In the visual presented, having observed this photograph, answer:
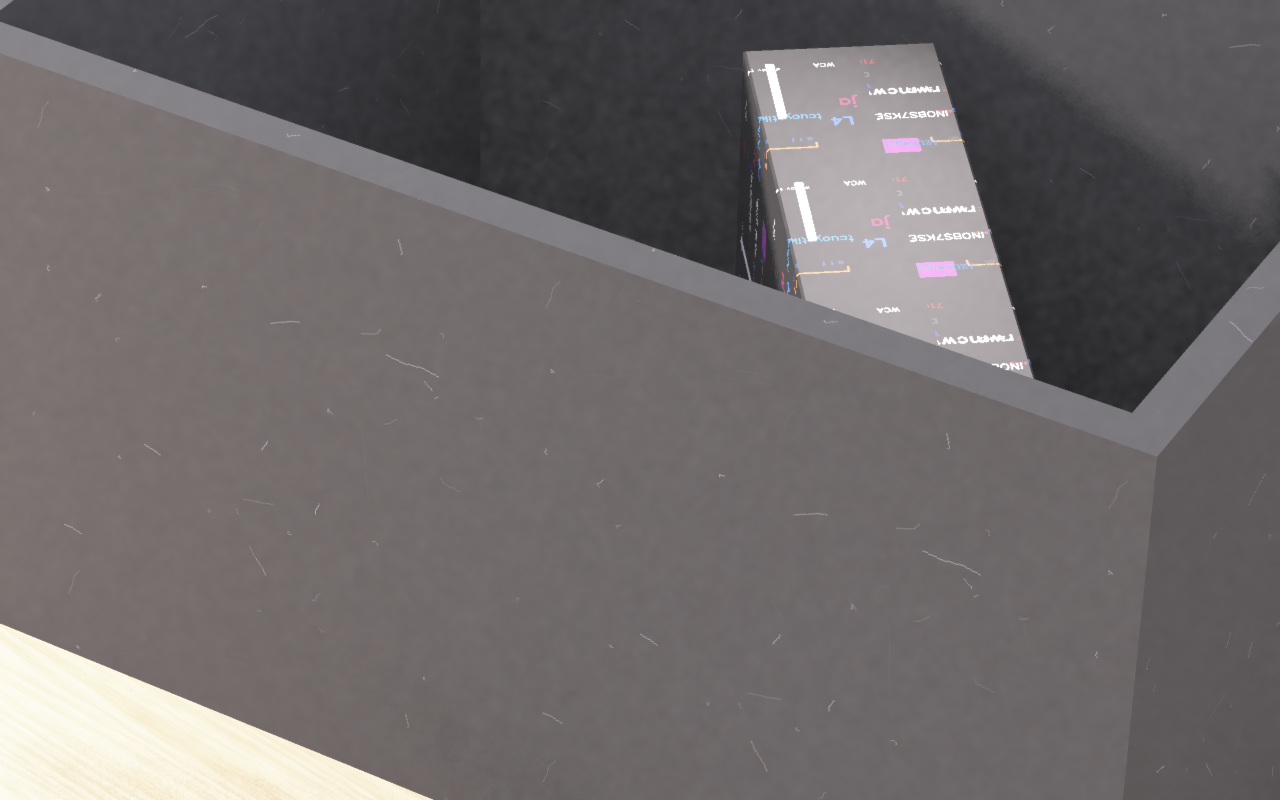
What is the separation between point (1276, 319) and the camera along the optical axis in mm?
1316

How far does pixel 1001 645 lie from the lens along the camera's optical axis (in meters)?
1.33

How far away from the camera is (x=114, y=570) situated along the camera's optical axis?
150.5 cm

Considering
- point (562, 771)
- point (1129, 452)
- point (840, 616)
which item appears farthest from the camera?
point (562, 771)

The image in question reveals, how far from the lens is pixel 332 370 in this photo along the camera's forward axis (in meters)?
1.41

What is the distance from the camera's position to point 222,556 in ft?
4.84

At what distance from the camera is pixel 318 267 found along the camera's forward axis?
4.555 feet

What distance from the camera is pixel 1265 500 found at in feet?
4.47

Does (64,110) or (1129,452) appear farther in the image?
(64,110)

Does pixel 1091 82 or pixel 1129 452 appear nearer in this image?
pixel 1129 452

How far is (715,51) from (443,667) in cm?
29.7

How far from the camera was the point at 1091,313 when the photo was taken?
162.7cm

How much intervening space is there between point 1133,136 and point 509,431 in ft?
0.97

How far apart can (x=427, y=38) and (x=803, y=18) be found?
0.14 meters

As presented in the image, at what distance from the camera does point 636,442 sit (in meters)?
1.36

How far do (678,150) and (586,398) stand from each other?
0.34 meters

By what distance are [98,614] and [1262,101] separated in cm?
40.3

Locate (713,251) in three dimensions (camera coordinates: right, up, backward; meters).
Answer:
(0.026, 0.052, -1.701)

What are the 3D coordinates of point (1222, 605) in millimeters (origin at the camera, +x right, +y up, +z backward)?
(163, -57, -1357)

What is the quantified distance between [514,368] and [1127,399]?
0.34 metres

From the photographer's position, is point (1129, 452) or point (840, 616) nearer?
point (1129, 452)

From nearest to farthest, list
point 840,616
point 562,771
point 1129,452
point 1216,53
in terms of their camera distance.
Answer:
point 1129,452 < point 840,616 < point 562,771 < point 1216,53

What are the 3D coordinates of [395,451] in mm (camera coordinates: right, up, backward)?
(-71, -15, -1411)
